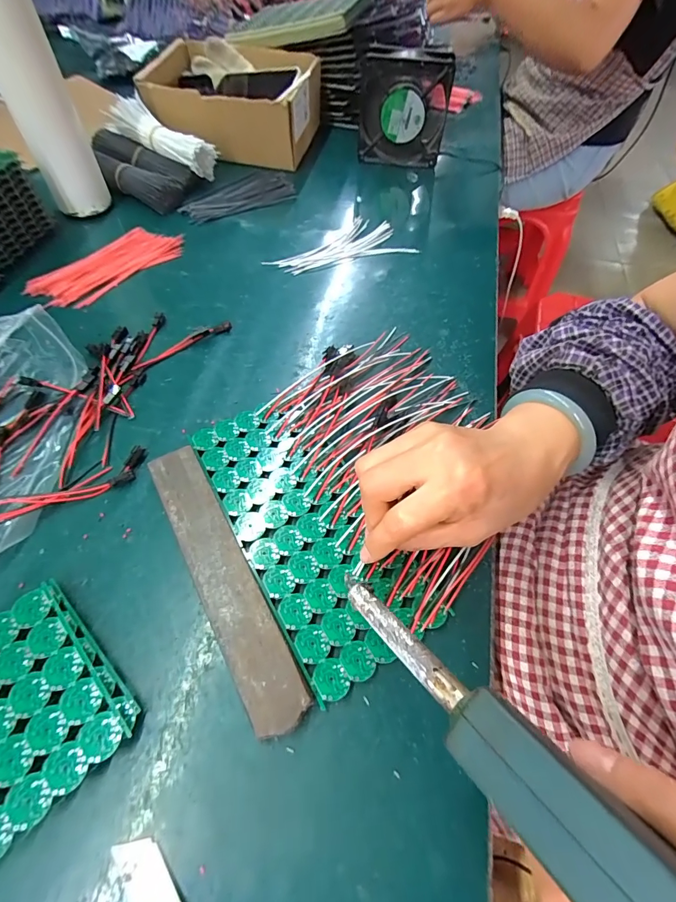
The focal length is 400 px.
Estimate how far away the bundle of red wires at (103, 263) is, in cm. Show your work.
Opposite edges: (48, 304), (183, 238)
Actual size ≈ 17.1 cm
Size in the image = √((183 − 48)² + (304 − 238)²) = 150 px
Distance from the camera = focal length × actual size ÷ size in the image = 400 × 17.1 ÷ 150 = 45.6 cm
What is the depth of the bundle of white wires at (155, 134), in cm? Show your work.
Opposite edges: (109, 107), (216, 161)
Actual size ≈ 16.5 cm
Size in the image = √((216 − 109)² + (161 − 107)²) = 120 px
Distance from the camera = focal length × actual size ÷ size in the image = 400 × 16.5 ÷ 120 = 55.0 cm
